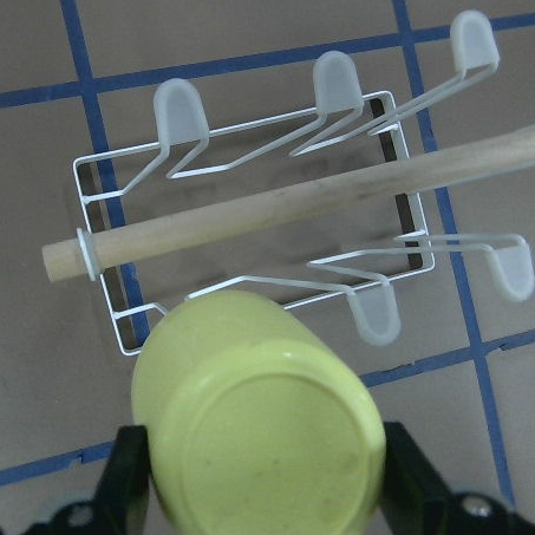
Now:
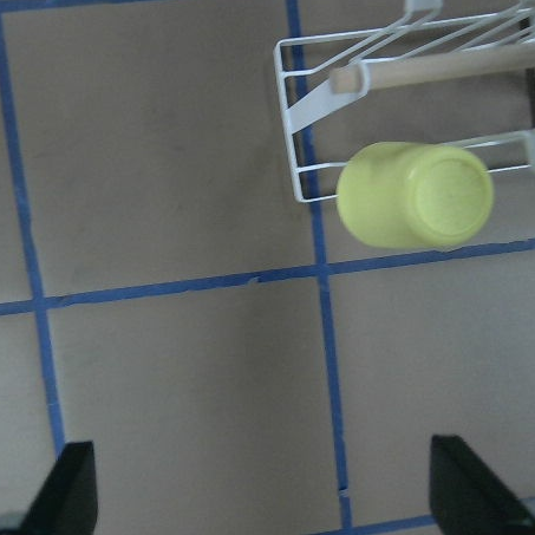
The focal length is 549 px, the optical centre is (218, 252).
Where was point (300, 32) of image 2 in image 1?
[106, 144]
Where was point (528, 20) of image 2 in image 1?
[382, 106]
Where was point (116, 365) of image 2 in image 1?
out of view
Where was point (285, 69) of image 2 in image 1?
[86, 192]
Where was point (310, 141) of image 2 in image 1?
[133, 275]
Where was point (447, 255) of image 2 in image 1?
hidden
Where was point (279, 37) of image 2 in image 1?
[78, 153]
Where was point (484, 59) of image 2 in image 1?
[265, 210]
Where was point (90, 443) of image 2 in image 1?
on the gripper
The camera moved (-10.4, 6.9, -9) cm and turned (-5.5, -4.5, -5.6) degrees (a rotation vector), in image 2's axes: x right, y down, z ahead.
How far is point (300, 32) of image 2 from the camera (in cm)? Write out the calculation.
Match in image 1: (106, 144)
Lens distortion: small
Corrected for the turn = (106, 144) rotated by (5.5, 4.5, 5.6) degrees = (162, 81)
Shift in x = 162 - 300 = -138 px
Pixels from centre = 162 - 218 = -56 px
Depth = (focal length × move right - pixels from centre × move ahead) / shift = (549 × (-10.4) - (-56) × (-9)) / (-138) = (-5709.6 - 504) / (-138) = -6213.6 / (-138) = 45.0 cm
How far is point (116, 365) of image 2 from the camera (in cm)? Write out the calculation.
Match in image 1: out of view, so can't triangulate
Depth ≈ 46.0 cm
